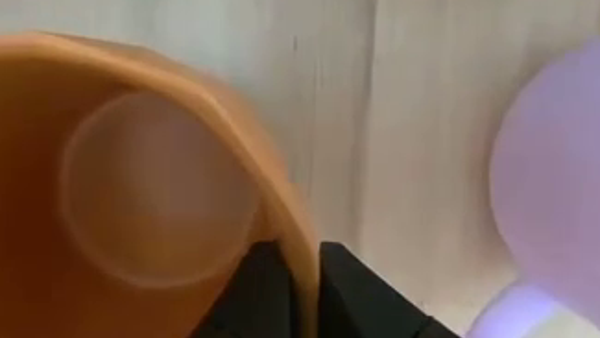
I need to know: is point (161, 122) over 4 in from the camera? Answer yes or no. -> yes
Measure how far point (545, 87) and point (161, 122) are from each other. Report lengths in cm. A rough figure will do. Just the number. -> 11
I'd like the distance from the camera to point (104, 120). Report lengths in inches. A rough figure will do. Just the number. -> 6
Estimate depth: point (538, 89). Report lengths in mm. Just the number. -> 175
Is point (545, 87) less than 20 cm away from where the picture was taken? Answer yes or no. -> yes
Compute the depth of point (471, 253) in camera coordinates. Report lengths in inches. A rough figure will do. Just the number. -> 8
